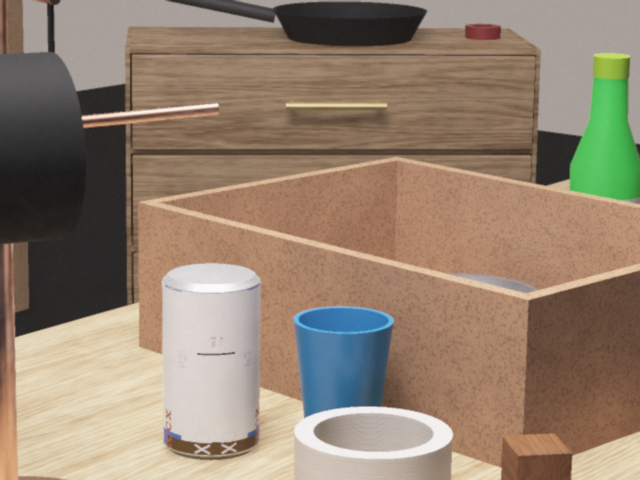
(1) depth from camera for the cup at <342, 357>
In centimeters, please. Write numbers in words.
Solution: One hundred twenty-five centimetres.
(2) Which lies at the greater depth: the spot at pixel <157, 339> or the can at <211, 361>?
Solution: The spot at pixel <157, 339>.
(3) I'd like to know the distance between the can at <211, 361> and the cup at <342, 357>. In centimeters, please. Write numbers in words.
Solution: Nine centimetres.
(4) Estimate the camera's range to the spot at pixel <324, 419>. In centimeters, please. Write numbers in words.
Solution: One hundred twenty-one centimetres.
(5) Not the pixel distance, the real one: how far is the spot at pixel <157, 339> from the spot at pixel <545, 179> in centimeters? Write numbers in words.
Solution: Four hundred thirty-four centimetres.
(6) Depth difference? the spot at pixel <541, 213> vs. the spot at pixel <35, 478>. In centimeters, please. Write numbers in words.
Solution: Thirty-nine centimetres.
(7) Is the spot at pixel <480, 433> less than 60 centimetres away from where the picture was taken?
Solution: No.
